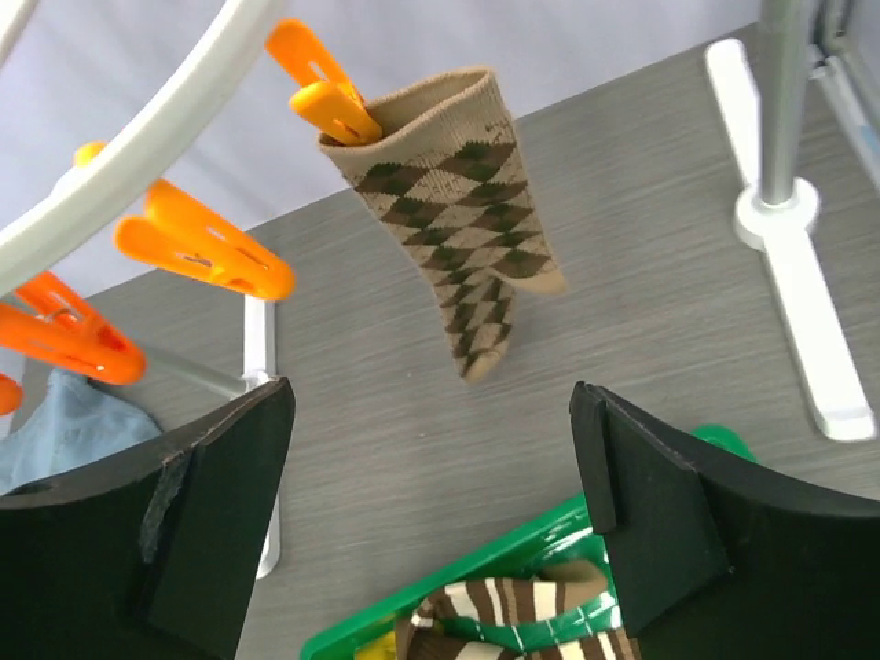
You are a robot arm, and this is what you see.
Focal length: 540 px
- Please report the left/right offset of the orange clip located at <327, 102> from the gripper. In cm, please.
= left by 3.5
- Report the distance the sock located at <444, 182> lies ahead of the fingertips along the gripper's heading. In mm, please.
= 115
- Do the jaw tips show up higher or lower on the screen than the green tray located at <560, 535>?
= higher
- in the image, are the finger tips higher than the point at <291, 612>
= yes
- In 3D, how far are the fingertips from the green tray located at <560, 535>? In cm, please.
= 30.1
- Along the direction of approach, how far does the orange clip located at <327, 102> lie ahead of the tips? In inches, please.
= 3.5
